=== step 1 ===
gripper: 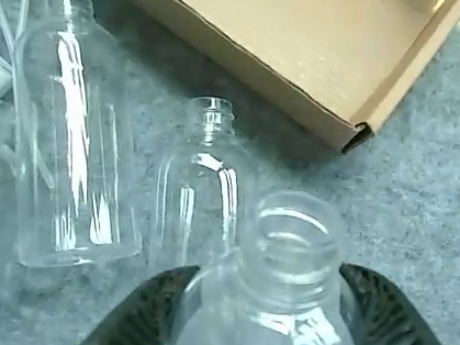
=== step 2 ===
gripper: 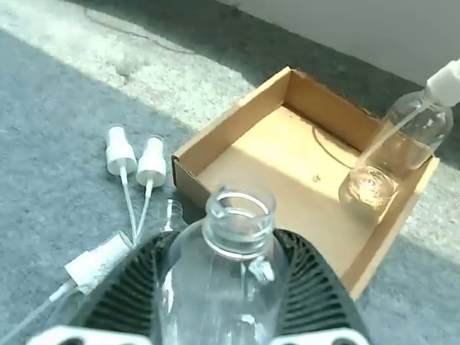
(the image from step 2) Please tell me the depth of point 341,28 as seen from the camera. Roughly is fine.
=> About 379 millimetres
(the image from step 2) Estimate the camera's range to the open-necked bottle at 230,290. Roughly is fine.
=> About 95 millimetres
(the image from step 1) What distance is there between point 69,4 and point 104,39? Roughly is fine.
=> About 19 millimetres
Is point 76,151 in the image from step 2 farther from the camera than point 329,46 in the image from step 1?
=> Yes
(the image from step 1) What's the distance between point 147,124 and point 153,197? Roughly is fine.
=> About 33 millimetres
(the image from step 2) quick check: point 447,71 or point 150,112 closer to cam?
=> Point 447,71
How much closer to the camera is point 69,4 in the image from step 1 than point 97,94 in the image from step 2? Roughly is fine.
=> 107 millimetres
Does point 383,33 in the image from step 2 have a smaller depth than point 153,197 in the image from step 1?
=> No
